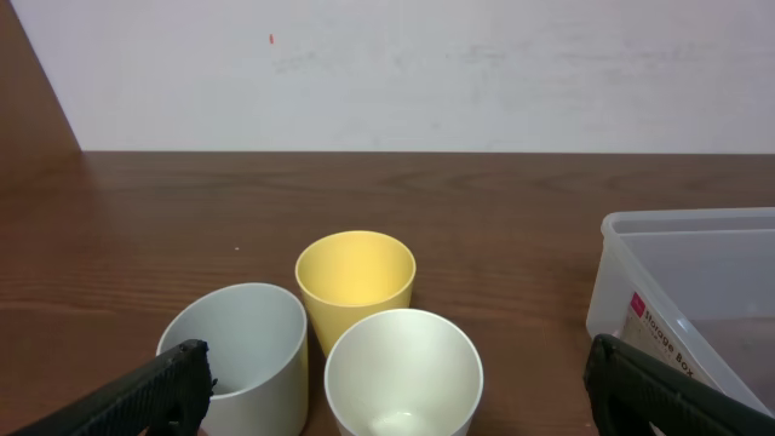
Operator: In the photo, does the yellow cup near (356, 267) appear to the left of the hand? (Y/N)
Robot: Y
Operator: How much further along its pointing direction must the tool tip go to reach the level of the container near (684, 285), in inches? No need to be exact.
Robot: 7in
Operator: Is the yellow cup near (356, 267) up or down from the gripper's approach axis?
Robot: Down
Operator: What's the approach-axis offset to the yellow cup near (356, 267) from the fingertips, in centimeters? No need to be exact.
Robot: 18cm
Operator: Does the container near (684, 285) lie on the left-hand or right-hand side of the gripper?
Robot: Right
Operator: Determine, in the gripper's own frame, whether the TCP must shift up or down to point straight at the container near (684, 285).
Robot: Down
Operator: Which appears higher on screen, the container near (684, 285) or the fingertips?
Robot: The container near (684, 285)
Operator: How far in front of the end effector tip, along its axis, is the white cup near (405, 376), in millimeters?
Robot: 100mm
